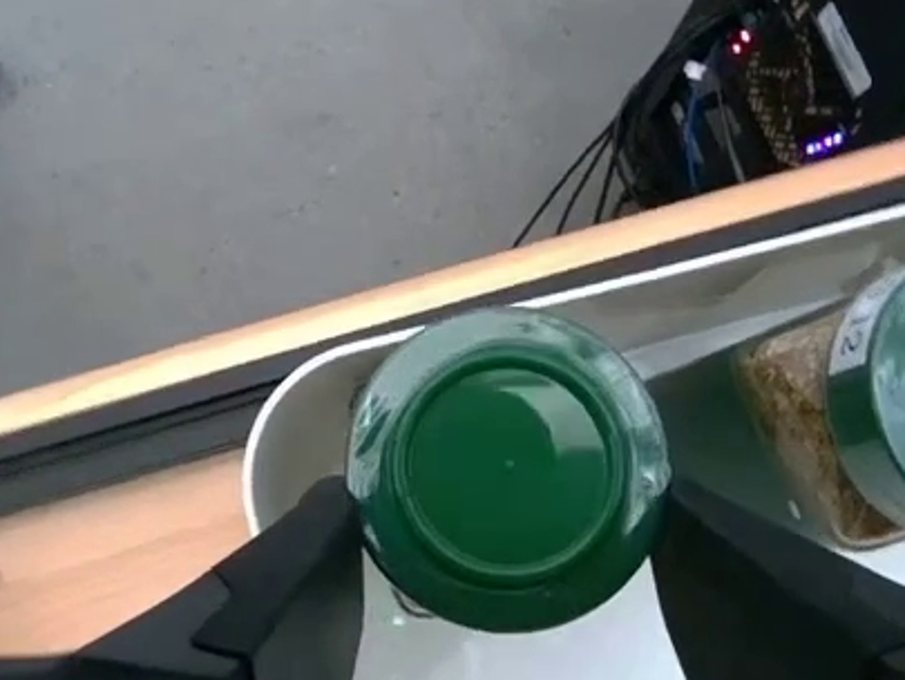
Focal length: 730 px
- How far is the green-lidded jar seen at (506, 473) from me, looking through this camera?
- About 9.4 centimetres from the camera.
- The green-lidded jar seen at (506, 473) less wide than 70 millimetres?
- Yes.
